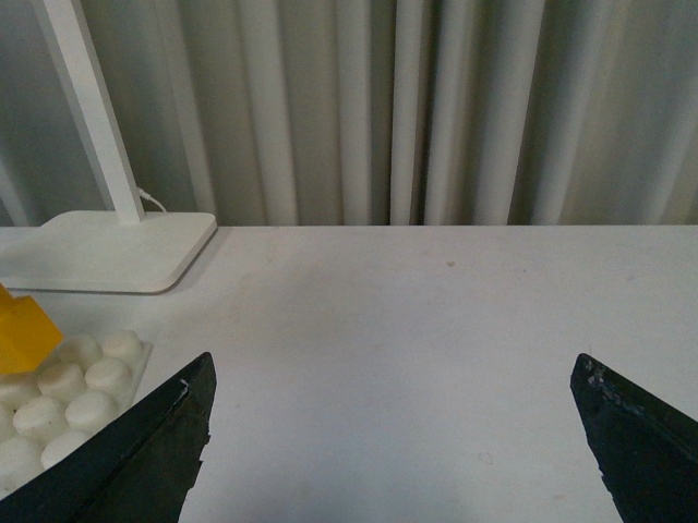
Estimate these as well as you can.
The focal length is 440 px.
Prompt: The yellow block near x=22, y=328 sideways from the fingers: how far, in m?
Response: The left/right gap between the gripper fingers and the yellow block near x=22, y=328 measures 0.201 meters to the left.

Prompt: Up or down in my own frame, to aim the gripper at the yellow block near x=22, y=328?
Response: For pointing at the yellow block near x=22, y=328, the required vertical shift in the gripper frame is down.

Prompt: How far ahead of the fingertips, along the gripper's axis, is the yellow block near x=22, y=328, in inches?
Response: The yellow block near x=22, y=328 lies ahead of the gripper tips, along the gripper axis, by 4.9 inches.

